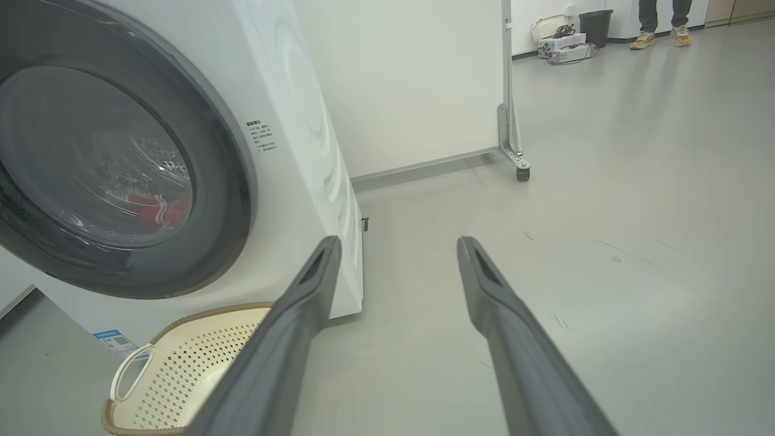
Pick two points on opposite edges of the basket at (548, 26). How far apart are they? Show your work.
Real size ≈ 30.9 cm
Opposite edges: (532, 34), (566, 18)
Size in pixels = √((566 - 532)² + (34 - 18)²) = 38 px
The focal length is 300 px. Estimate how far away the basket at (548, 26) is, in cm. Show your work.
Distance = focal length · real size / size in pixels = 300 · 30.9 / 38 = 243.9 cm
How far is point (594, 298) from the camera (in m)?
0.628
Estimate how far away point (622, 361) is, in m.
0.513
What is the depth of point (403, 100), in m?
1.002
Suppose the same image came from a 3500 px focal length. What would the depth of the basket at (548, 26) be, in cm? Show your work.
Distance = focal length · real size / size in pixels = 3500 · 30.9 / 38 = 2846.1 cm
